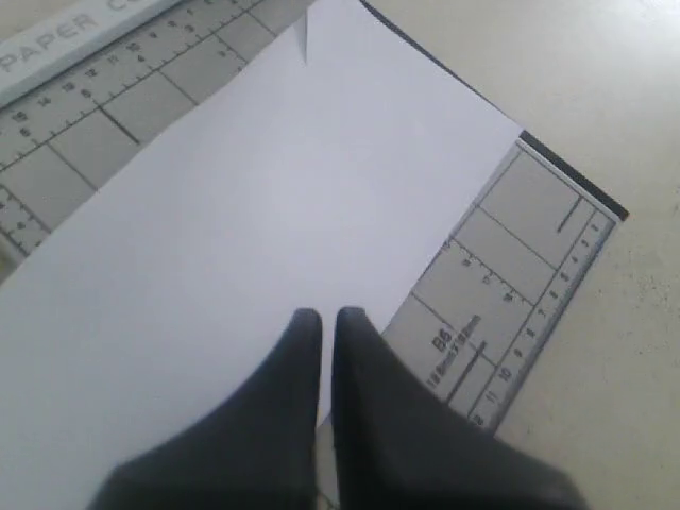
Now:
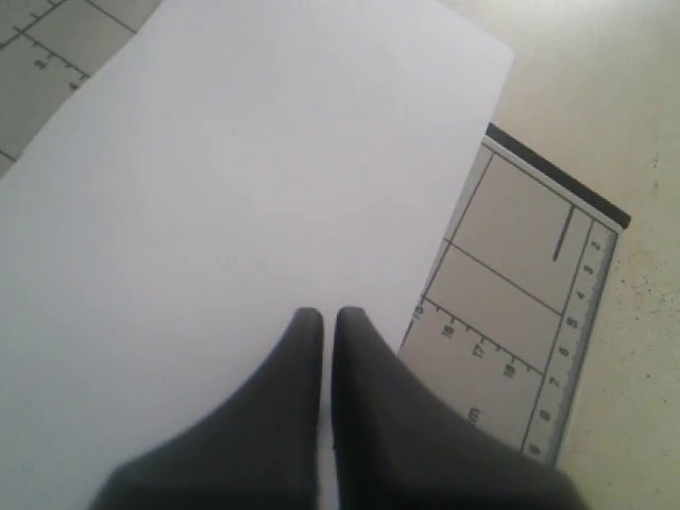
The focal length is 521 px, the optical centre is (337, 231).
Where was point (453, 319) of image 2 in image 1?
[471, 256]
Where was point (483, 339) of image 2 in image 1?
[492, 273]
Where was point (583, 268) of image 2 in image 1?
[581, 241]
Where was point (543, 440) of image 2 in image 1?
[526, 348]
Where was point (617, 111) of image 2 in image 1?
[649, 144]
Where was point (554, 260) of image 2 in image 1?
[557, 232]
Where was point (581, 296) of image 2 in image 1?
[575, 261]
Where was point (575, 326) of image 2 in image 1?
[566, 280]
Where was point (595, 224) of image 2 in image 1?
[597, 213]
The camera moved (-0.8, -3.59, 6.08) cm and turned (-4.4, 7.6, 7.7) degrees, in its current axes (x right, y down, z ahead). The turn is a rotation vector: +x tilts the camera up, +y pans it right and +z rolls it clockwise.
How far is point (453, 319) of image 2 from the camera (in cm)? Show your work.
Match in image 1: (471, 256)
Lens distortion: small
Without the rotation = (471, 256) rotated by (4.4, -7.6, -7.7) degrees = (399, 203)
Shift in y = 203 − 319 = -116 px
Pixels from centre = 203 − 231 = -28 px
Depth = (focal length × move down − pixels from centre × move ahead) / shift = (521 × (-3.59) − (-28) × 6.08) / (-116) = (-1870.39 − (-170.24)) / (-116) = -1700.15 / (-116) = 14.7 cm
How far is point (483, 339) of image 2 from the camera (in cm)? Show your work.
Match in image 1: (492, 273)
Lens distortion: small
Without the rotation = (492, 273) rotated by (4.4, -7.6, -7.7) degrees = (421, 216)
Shift in y = 216 − 339 = -123 px
Pixels from centre = 216 − 231 = -15 px
Depth = (focal length × move down − pixels from centre × move ahead) / shift = (521 × (-3.59) − (-15) × 6.08) / (-123) = (-1870.39 − (-91.2)) / (-123) = -1779.19 / (-123) = 14.5 cm
